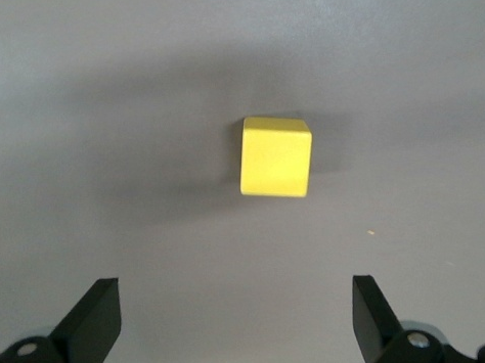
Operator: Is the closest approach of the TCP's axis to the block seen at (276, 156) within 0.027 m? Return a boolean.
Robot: False
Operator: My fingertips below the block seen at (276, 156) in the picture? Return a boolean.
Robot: True
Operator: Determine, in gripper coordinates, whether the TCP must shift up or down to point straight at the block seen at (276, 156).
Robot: Up
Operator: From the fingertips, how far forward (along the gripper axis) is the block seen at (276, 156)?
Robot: 12.6 cm
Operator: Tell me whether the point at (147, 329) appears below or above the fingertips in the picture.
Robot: Below
